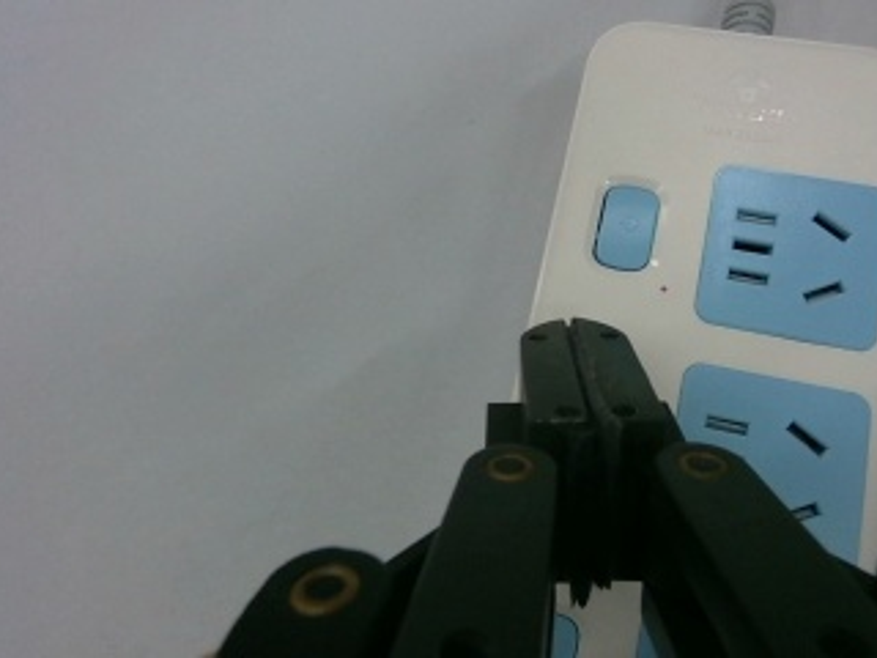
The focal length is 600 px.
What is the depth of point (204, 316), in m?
0.16
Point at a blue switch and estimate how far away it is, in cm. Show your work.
Pixel: (626, 226)
Opposite edges: (618, 270), (634, 186)
Size in the image = √((634 - 618)² + (270 - 186)²) = 86 px
Physical size ≈ 1.8 cm
Distance = focal length · physical size / size in the image = 600 · 1.8 / 86 = 12.6 cm
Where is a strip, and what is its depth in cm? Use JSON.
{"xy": [766, 124], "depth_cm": 12.4}
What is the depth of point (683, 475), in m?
0.07
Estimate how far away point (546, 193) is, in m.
0.16
